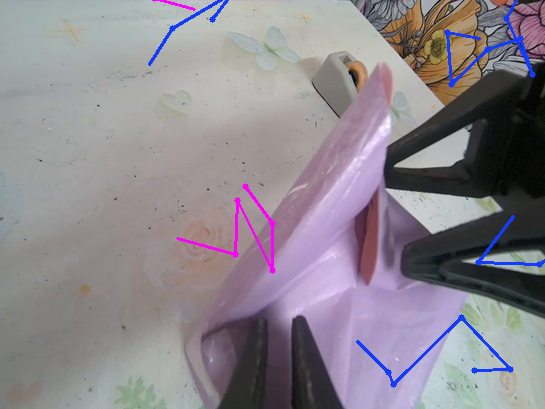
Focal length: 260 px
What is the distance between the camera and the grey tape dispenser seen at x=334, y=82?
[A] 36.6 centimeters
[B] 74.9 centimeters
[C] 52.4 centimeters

A

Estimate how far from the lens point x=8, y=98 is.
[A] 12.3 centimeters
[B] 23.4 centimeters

B

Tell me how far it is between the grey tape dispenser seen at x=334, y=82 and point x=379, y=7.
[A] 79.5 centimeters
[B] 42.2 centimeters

B

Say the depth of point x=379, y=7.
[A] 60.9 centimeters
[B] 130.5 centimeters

A

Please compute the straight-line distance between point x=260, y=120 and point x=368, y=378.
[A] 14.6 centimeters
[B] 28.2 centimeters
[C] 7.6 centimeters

B

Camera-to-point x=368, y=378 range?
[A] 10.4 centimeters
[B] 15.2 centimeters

A

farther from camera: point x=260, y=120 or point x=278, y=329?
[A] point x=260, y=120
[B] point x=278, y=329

A

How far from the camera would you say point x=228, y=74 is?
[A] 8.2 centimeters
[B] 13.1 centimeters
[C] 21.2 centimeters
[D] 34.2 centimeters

D

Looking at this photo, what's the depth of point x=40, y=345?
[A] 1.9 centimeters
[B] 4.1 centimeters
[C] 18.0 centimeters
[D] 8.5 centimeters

C

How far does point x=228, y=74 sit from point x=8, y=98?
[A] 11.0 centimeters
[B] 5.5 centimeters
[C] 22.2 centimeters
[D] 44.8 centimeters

C

